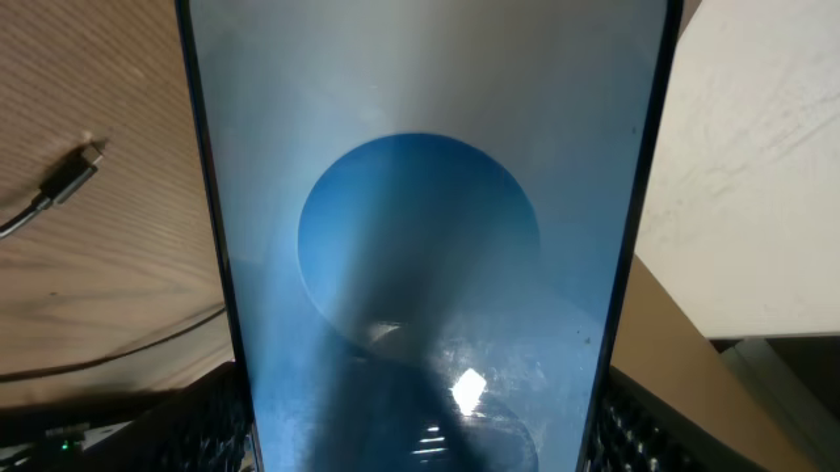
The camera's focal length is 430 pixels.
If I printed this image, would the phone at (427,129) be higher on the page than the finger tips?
Yes.
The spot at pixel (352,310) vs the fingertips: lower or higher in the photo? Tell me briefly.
The spot at pixel (352,310) is higher in the photo.
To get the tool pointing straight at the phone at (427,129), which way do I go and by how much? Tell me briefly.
Roughly 0.1 inches right and 2.3 inches up.
